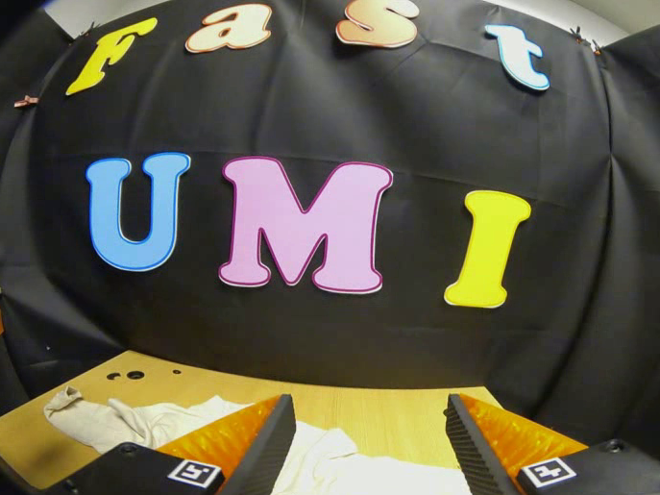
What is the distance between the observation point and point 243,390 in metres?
0.713

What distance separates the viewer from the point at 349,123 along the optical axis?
0.670 m

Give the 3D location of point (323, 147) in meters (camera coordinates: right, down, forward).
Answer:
(-0.020, -0.259, 0.672)

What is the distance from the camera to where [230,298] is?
2.321 feet

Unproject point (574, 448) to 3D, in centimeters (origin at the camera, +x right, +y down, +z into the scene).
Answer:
(8.4, 8.2, 5.9)

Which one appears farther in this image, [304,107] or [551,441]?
[304,107]

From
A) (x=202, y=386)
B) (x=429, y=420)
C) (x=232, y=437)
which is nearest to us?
(x=232, y=437)

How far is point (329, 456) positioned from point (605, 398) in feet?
2.725

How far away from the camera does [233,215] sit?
0.679 meters

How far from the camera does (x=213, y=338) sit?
2.396 feet

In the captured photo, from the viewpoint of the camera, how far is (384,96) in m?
0.664

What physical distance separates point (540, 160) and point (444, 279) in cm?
47.8

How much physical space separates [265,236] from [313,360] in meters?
0.372

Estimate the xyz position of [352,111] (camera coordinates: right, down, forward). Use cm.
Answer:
(4.3, -37.1, 67.0)

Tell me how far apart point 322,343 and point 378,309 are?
0.173 meters

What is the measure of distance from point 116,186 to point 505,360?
3.914ft

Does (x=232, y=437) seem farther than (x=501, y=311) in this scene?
No

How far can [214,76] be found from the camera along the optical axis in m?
0.642

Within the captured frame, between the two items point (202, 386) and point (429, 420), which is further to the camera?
point (202, 386)

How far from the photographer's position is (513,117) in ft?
2.201

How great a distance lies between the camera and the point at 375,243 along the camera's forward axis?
2.285 ft

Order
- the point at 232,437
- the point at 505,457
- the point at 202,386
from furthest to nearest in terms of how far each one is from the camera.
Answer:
the point at 202,386 → the point at 232,437 → the point at 505,457

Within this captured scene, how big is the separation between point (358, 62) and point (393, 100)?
6.12 inches
